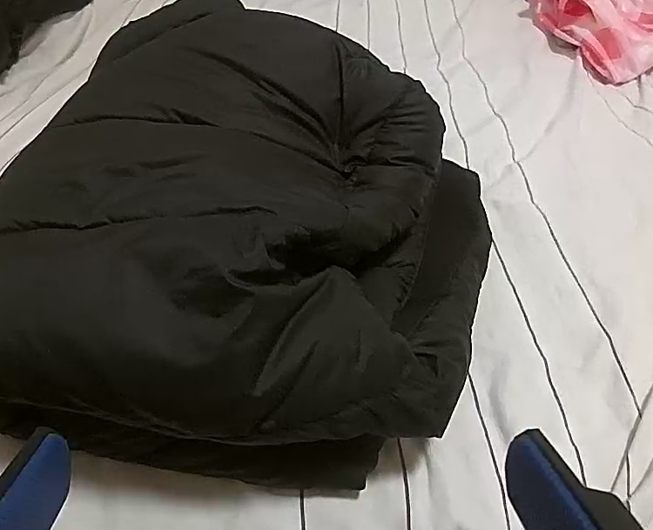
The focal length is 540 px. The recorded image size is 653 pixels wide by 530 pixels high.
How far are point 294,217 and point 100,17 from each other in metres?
0.89

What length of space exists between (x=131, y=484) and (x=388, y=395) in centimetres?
14.5

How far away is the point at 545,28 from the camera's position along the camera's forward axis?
0.85 metres

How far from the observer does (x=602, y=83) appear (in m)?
0.75

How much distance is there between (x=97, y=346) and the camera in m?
0.19

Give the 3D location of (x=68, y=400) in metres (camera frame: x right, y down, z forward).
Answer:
(-0.103, 0.055, 0.194)

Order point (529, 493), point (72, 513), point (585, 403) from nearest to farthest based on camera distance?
point (529, 493), point (72, 513), point (585, 403)

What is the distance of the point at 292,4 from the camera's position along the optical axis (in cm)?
93.1

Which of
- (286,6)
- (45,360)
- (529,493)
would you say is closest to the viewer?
(529,493)

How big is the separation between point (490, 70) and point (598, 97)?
0.17 metres

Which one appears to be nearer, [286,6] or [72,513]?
[72,513]

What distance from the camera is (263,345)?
0.20 meters

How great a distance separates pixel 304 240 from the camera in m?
0.23

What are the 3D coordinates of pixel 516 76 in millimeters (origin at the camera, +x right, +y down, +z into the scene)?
(284, -278, 726)

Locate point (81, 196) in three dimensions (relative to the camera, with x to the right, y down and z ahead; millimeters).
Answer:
(-115, -33, 235)

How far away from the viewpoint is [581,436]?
282 millimetres

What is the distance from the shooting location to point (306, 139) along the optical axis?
0.32 m

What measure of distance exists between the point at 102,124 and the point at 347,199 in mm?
149

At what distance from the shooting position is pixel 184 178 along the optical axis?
241 millimetres

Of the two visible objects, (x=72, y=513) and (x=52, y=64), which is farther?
(x=52, y=64)

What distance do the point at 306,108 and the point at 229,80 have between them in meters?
0.05

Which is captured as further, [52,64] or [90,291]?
[52,64]

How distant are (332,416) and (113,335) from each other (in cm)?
9.3
